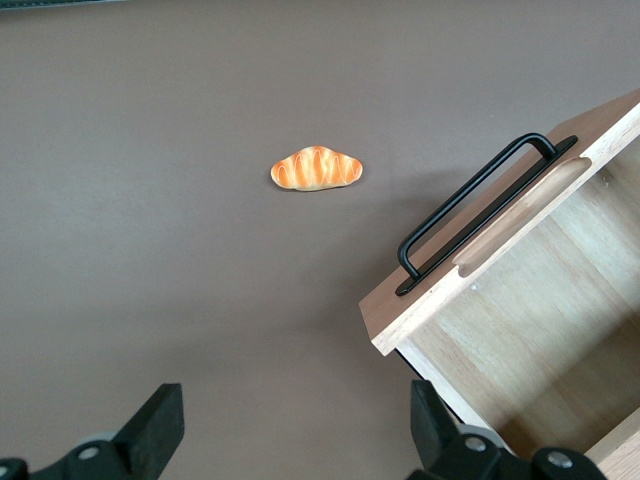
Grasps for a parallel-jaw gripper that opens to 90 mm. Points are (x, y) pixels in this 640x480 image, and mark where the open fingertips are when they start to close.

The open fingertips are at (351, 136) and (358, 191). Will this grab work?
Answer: No

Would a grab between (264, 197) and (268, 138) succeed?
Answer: No

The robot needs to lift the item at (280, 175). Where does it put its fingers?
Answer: [[312, 141], [320, 196]]

